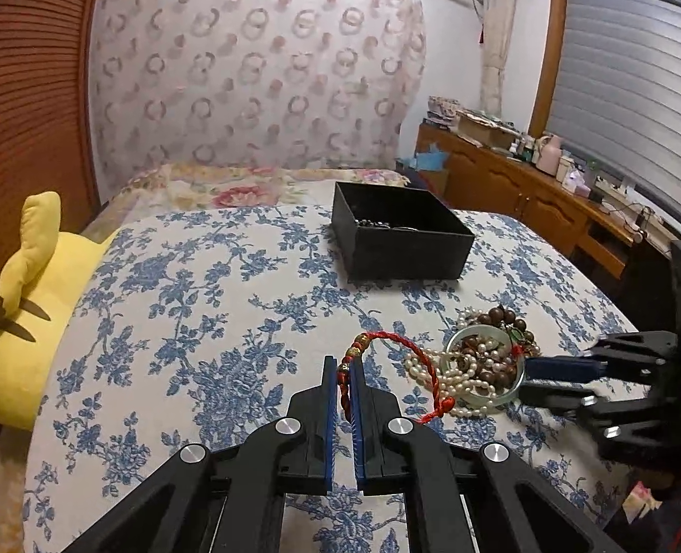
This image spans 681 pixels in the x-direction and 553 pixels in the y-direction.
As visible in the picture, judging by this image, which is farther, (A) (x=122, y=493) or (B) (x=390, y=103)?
(B) (x=390, y=103)

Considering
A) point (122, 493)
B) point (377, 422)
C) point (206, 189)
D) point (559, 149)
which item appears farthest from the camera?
point (559, 149)

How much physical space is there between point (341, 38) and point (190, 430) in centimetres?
227.0

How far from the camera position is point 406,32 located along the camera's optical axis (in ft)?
5.499

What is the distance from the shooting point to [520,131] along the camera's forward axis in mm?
1732

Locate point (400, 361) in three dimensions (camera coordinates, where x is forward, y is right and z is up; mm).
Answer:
(226, 46, -65)

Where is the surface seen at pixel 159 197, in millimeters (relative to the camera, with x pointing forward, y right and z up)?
(1002, -692, 310)

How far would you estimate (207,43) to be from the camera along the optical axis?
139.8 centimetres

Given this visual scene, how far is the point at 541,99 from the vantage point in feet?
4.886

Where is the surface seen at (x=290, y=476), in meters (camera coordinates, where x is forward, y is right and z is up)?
(0.064, -0.013, -0.049)

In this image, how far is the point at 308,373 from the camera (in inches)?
8.13

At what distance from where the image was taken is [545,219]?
1282 mm

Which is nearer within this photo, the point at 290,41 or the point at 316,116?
the point at 290,41

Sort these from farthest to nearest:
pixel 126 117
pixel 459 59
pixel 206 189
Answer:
pixel 459 59 > pixel 126 117 > pixel 206 189

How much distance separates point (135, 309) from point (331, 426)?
23.4 centimetres

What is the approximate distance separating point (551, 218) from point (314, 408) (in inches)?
63.07

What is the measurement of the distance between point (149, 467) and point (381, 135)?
2.366 meters

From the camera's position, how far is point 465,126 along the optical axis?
1.762 metres

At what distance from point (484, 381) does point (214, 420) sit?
0.193m

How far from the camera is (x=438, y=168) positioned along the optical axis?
194.5 centimetres

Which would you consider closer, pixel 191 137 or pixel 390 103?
pixel 191 137

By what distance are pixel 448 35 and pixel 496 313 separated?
2540 mm

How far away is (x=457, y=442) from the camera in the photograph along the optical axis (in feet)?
0.559
